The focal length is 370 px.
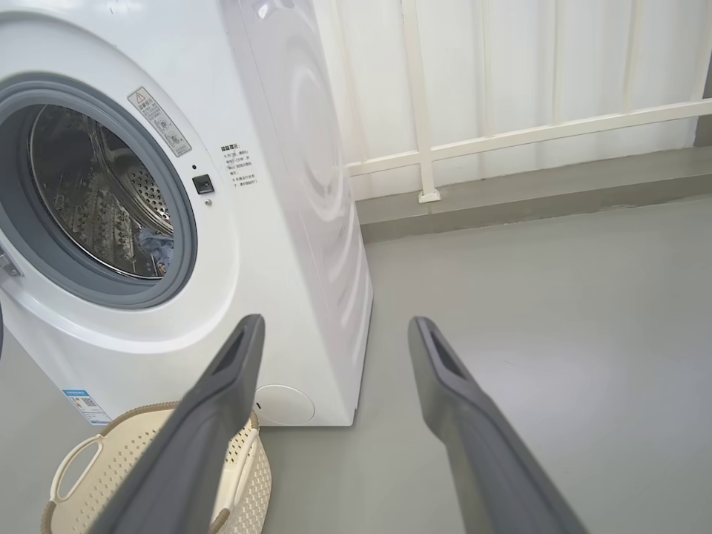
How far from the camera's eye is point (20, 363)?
978mm

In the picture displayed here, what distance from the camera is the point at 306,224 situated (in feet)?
1.546

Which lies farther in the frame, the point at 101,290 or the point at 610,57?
the point at 610,57

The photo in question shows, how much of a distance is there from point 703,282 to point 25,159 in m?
1.213

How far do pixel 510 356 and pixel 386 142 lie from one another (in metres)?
0.734

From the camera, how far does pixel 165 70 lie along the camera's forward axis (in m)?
0.336

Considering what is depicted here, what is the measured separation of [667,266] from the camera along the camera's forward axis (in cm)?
81.8

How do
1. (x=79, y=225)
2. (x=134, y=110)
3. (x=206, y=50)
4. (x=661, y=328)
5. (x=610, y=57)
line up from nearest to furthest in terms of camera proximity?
(x=206, y=50) < (x=134, y=110) < (x=79, y=225) < (x=661, y=328) < (x=610, y=57)

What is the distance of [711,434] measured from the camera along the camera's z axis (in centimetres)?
49.5

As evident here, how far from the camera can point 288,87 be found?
452 mm

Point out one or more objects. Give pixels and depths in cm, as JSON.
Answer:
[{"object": "white railing", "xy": [518, 134], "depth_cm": 108.6}]

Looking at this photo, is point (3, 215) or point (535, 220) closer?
point (3, 215)

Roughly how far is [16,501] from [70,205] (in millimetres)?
570

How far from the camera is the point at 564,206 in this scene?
45.33 inches

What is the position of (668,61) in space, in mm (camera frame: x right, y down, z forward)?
(849, -558, 1007)

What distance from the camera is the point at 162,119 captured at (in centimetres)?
37.6

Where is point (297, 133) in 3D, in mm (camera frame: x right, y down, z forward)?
(-76, -176, 470)

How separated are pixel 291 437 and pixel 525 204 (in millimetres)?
963
